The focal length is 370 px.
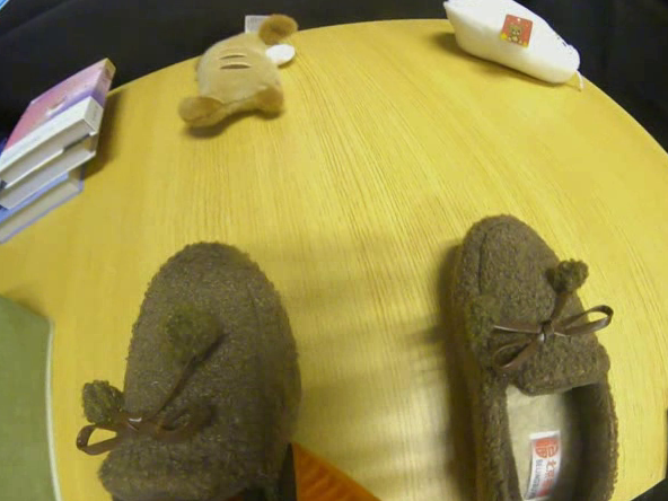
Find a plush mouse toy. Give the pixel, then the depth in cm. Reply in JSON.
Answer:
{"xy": [237, 77], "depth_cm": 36.3}

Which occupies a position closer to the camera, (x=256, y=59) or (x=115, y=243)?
(x=115, y=243)

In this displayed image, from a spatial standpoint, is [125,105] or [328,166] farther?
[125,105]

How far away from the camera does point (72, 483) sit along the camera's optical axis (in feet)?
0.656

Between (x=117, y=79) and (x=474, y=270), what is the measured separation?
752 millimetres

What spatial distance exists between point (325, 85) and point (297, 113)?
7.3 centimetres

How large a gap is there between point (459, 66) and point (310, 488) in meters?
0.533

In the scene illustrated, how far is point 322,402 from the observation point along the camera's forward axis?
227 millimetres

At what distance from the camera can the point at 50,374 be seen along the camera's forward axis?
0.851ft

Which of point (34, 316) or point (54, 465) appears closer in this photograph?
point (54, 465)

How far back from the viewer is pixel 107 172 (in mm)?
404

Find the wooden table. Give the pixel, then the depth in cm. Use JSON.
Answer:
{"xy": [378, 175], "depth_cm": 32.5}

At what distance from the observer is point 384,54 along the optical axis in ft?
1.491

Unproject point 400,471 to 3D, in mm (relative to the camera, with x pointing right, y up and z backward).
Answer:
(49, -159, -196)

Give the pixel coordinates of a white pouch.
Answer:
(512, 37)

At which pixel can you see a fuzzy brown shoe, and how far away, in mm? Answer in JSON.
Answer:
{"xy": [203, 378], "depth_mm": 113}

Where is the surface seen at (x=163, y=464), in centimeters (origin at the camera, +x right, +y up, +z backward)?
(-5.1, -7.4, -8.6)

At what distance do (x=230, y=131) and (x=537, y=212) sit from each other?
32.9 centimetres

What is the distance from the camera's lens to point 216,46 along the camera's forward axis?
0.430 metres

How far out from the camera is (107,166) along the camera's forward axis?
0.412m

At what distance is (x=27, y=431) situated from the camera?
19.8 cm
